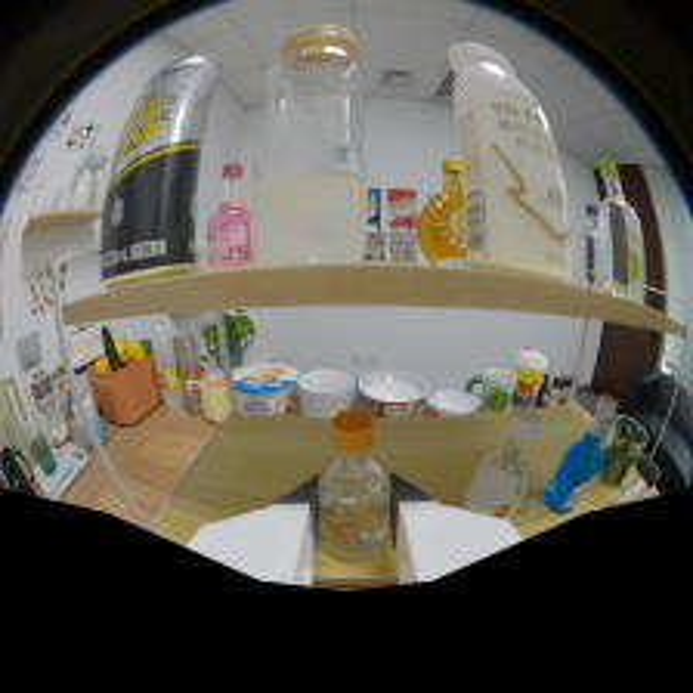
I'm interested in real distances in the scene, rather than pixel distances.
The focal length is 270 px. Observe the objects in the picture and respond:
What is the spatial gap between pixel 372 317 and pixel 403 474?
1.731 m

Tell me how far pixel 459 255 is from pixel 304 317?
5.853 ft

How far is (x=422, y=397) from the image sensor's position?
20.30 inches

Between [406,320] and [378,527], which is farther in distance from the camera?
[406,320]

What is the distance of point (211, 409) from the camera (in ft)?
1.752

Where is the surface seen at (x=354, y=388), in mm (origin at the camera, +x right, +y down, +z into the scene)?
(15, 82, 550)

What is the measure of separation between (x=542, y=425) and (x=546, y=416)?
27 millimetres

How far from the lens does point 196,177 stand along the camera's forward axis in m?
0.098

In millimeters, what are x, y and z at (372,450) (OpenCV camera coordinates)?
(25, 98, 247)

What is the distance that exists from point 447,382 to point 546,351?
1.017m

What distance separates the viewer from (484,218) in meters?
0.087

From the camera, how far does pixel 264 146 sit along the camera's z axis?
0.247 ft

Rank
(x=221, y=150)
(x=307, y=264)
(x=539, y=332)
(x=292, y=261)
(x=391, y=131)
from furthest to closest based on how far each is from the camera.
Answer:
(x=539, y=332), (x=391, y=131), (x=221, y=150), (x=292, y=261), (x=307, y=264)

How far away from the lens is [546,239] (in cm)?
7.3

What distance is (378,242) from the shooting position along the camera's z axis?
1755mm

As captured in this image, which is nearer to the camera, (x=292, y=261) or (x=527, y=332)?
(x=292, y=261)

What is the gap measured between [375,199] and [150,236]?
6.182ft

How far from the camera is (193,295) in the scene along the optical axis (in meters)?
0.069

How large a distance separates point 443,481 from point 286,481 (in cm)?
13.4

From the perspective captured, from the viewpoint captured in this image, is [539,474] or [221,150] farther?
[221,150]

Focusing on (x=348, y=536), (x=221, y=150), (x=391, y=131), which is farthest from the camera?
(x=391, y=131)

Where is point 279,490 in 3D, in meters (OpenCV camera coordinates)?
(-0.054, 0.115, 0.194)

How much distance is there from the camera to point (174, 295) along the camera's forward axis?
0.227ft
